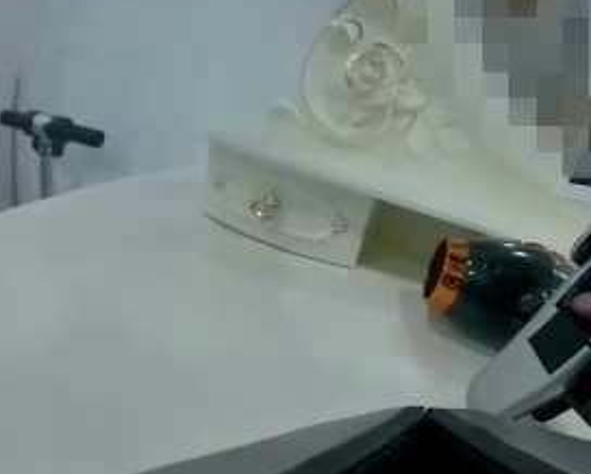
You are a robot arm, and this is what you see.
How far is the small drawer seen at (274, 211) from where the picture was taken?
310mm
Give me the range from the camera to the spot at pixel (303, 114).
395mm
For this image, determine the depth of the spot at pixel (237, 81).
426mm
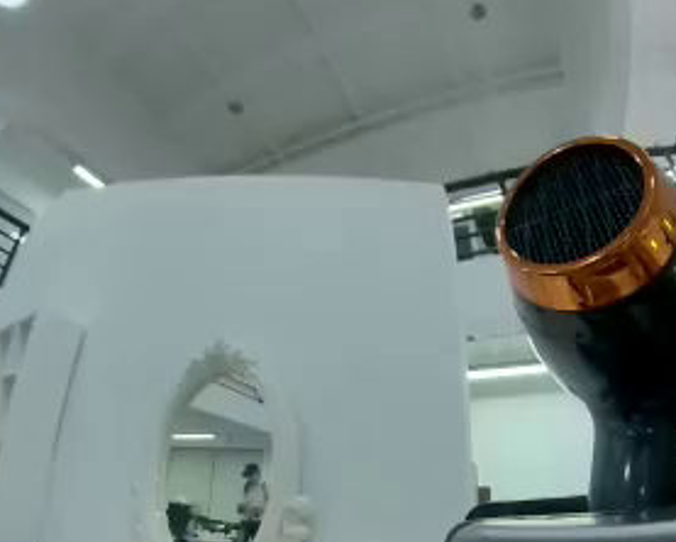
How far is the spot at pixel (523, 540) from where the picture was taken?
72mm
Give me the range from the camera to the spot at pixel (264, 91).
4545mm
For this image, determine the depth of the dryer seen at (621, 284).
77mm
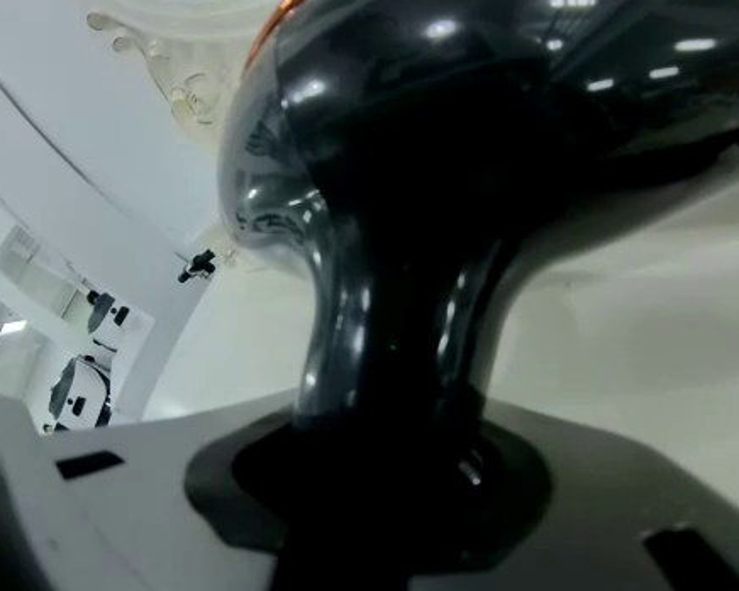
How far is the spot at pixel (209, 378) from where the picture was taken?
256mm
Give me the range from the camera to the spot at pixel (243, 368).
224mm
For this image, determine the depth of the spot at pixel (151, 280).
727mm
